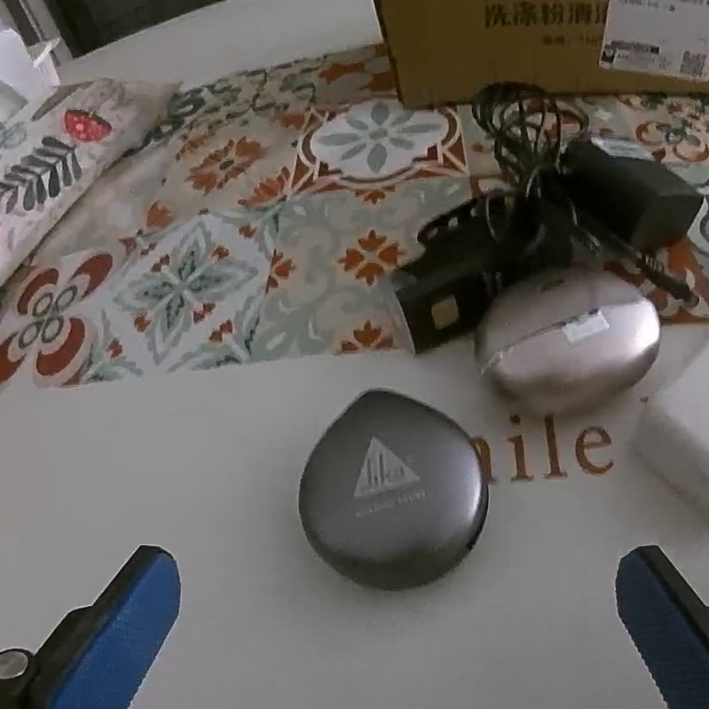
Input: Considering only the image's vertical axis, to reach the grey teardrop case near [391, 482], which way does the metallic oval case near [569, 337] need to move?
(a) down
(b) up
Output: a
Input: The location of the patterned tile-print runner near [253, 233]: how do I move the metallic oval case near [569, 337] there, using the camera's left/right, up/down and forward/back?
(a) left by 12.3 cm, down by 6.3 cm and forward by 9.7 cm
(b) right by 12.3 cm, down by 6.3 cm and forward by 9.7 cm
(c) right by 12.3 cm, up by 6.3 cm and forward by 9.7 cm
(d) left by 12.3 cm, up by 6.3 cm and forward by 9.7 cm
Output: d
Input: To get the grey teardrop case near [391, 482] over to the metallic oval case near [569, 337], would it have to go right or left in the image?
(a) right
(b) left
Output: a
